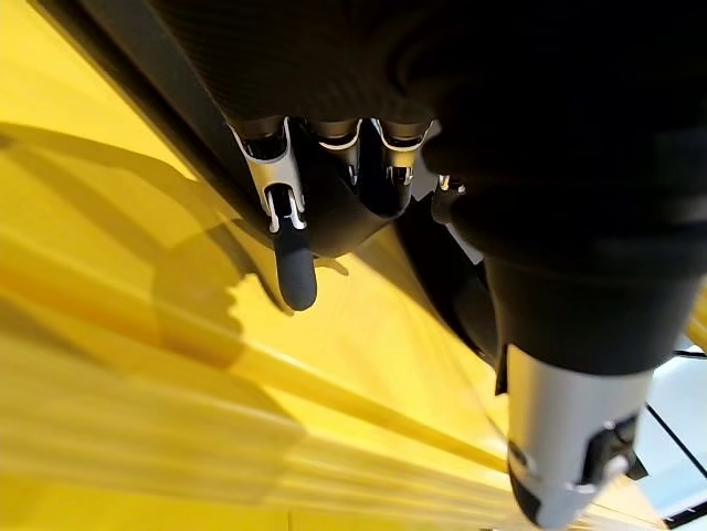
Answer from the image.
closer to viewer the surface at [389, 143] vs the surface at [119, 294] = The surface at [119, 294].
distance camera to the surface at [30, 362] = 0.07 meters.
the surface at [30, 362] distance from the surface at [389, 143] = 0.13 meters.
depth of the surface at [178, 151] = 0.13 meters.
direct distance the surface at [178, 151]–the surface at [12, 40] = 0.05 meters.
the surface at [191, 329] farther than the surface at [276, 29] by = 0.03 meters.
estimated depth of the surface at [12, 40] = 0.10 meters.
